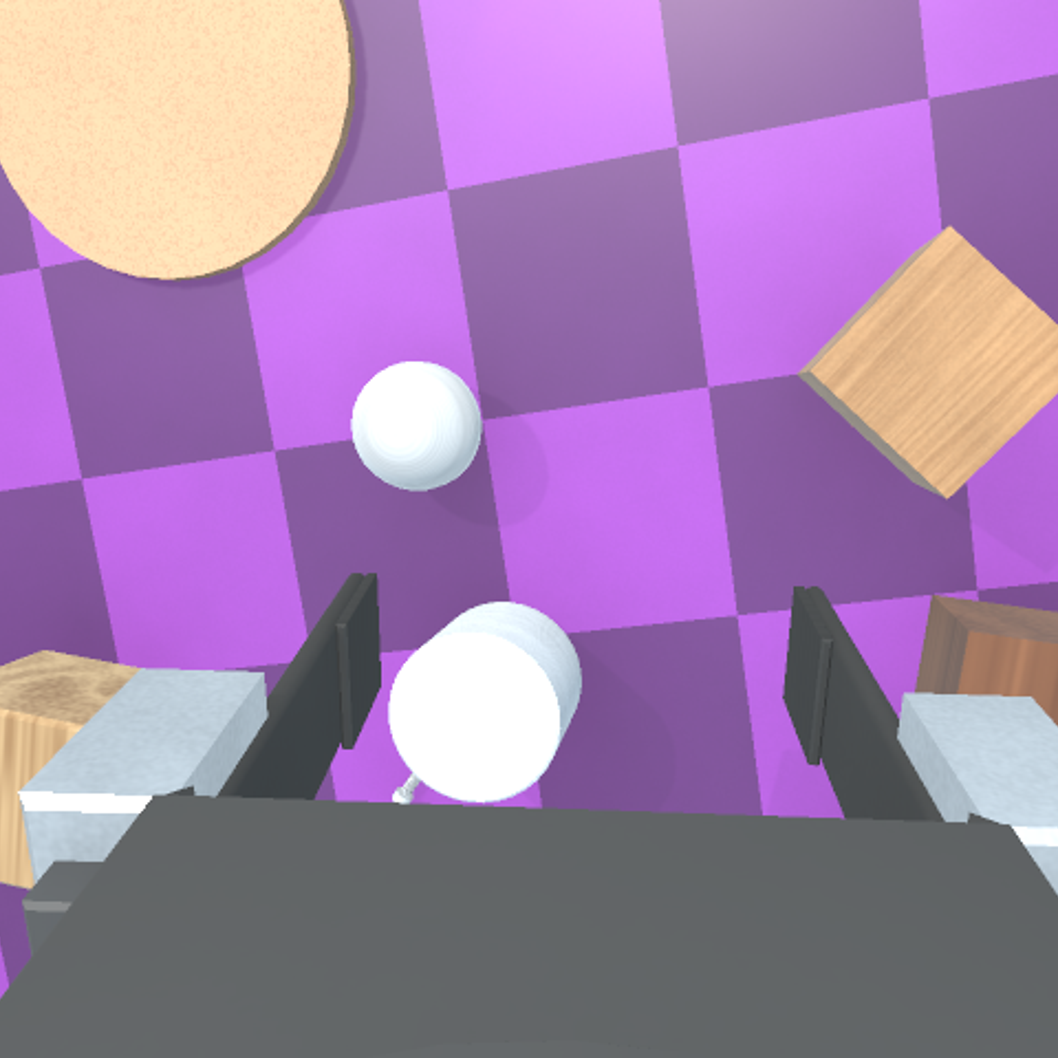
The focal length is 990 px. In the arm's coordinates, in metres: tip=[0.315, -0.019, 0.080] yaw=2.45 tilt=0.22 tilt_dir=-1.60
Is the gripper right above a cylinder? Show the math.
Cylinder: pixel (486, 702)
Spot straight below the gripper: (635, 548)
Offset right in the image ≈ -0.028 m
Offset up in the image ≈ -0.029 m
Image right, in the arm's axes = (cos(yaw), sin(yaw)) = (cos(2.45), sin(2.45)) = (-0.770, 0.638)
Image up, in the arm's axes = (-sin(yaw), cos(yaw)) = (-0.638, -0.770)
Move = offset right × image right + offset up × image up = -0.028 × (-0.770, 0.638) + (-0.029) × (-0.638, -0.770) = (0.040, 0.004) m
New position = tip + move = (0.315, -0.019) + (0.040, 0.004) = (0.355, -0.015) m
Length of the move = √(0.040² + 0.004²) = 0.040 m
Lined up (within 0.02 m)? 0.040 ≥ 0.02, so no
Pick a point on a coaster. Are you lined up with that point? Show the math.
Coaster: pixel (168, 122)
Spot straight below the gripper: (635, 548)
Offset right in the image ≈ -0.112 m
Offset up in the image ≈ 0.097 m
Image right, in the arm's axes = (cos(yaw), sin(yaw)) = (cos(2.45), sin(2.45)) = (-0.770, 0.638)
Image up, in the arm's axes = (-sin(yaw), cos(yaw)) = (-0.638, -0.770)
Move = offset right × image right + offset up × image up = -0.112 × (-0.770, 0.638) + 0.097 × (-0.638, -0.770) = (0.024, -0.146) m
New position = tip + move = (0.315, -0.019) + (0.024, -0.146) = (0.339, -0.165) m
Length of the move = √(0.024² + (-0.146)²) = 0.148 m
Lined up (within 0.02 m)? 0.148 ≥ 0.02, so no
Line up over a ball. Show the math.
Ball: pixel (417, 426)
Spot straight below the gripper: (635, 548)
Offset right in the image ≈ -0.044 m
Offset up in the image ≈ 0.028 m
Image right, in the arm's axes = (cos(yaw), sin(yaw)) = (cos(2.45), sin(2.45)) = (-0.770, 0.638)
Image up, in the arm's axes = (-sin(yaw), cos(yaw)) = (-0.638, -0.770)
Move = offset right × image right + offset up × image up = -0.044 × (-0.770, 0.638) + 0.028 × (-0.638, -0.770) = (0.016, -0.050) m
New position = tip + move = (0.315, -0.019) + (0.016, -0.050) = (0.331, -0.069) m
Length of the move = √(0.016² + (-0.050)²) = 0.052 m
Lined up before moving (within 0.02 m)? 0.052 ≥ 0.02, so no
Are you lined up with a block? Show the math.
Block: pixel (1, 754)
Spot straight below the gripper: (635, 548)
Offset right in the image ≈ -0.136 m
Offset up in the image ≈ -0.046 m
Image right, in the arm's axes = (cos(yaw), sin(yaw)) = (cos(2.45), sin(2.45)) = (-0.770, 0.638)
Image up, in the arm's axes = (-sin(yaw), cos(yaw)) = (-0.638, -0.770)
Move = offset right × image right + offset up × image up = -0.136 × (-0.770, 0.638) + (-0.046) × (-0.638, -0.770) = (0.134, -0.051) m
New position = tip + move = (0.315, -0.019) + (0.134, -0.051) = (0.449, -0.070) m
Length of the move = √(0.134² + (-0.051)²) = 0.143 m
Lined up (within 0.02 m)? 0.143 ≥ 0.02, so no
